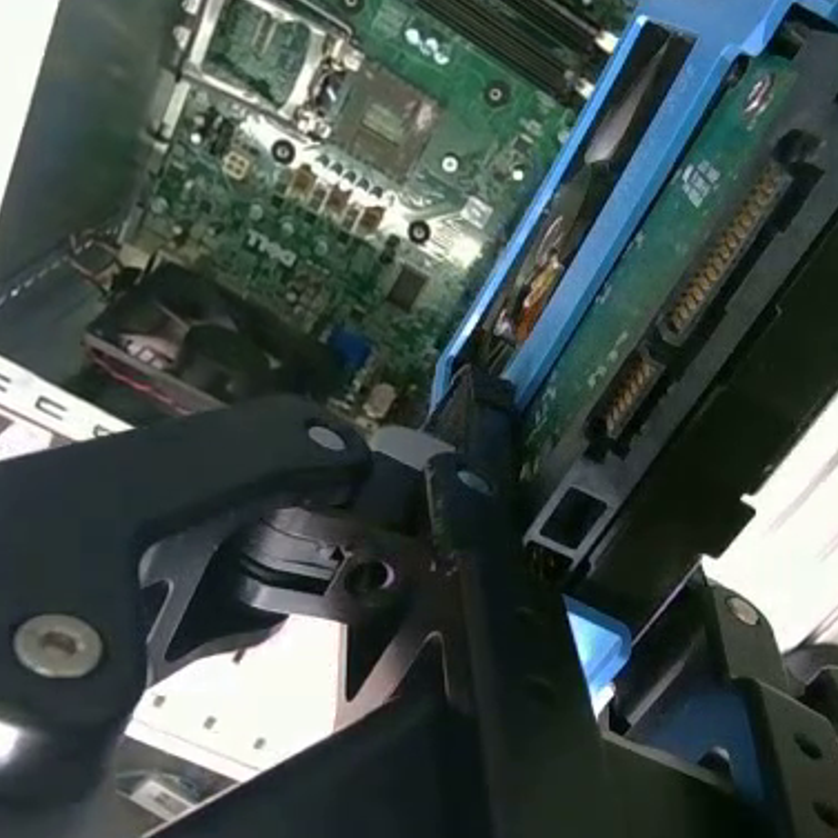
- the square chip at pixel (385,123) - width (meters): 0.041
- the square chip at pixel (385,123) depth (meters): 0.413
